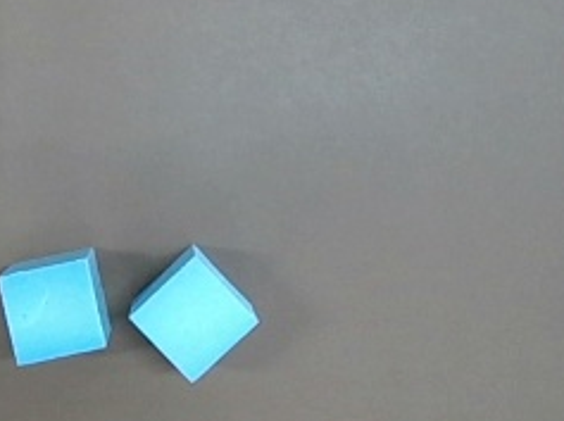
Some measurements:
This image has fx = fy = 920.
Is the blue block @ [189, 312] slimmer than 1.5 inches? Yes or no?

No.

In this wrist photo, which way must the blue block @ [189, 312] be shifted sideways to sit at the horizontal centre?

Right.

